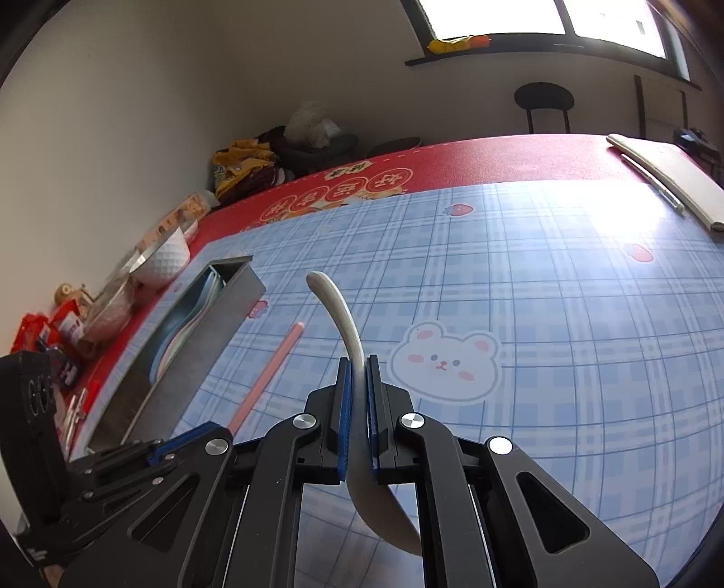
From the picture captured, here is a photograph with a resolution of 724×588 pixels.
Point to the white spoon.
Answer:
[337, 312]

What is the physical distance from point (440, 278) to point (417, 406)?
0.100 meters

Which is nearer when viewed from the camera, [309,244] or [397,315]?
[397,315]

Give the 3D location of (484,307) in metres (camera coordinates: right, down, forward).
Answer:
(0.082, 0.004, 0.167)

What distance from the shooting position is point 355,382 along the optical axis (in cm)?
11.1

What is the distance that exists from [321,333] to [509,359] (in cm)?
13.3

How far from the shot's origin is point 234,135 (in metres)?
1.010

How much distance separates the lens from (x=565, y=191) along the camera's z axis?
0.709ft

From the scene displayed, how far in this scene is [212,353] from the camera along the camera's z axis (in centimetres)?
22.8

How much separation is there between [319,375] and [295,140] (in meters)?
1.073

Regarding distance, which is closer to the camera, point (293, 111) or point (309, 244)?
point (309, 244)

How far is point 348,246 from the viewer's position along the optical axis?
0.281 metres

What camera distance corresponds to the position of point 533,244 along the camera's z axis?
18.5cm

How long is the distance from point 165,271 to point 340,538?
525 millimetres

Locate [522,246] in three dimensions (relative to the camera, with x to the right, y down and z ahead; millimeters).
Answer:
(130, -42, 189)

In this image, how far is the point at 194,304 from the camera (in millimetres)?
287

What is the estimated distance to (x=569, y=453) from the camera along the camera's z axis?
8.7 centimetres

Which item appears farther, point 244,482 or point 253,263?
point 253,263
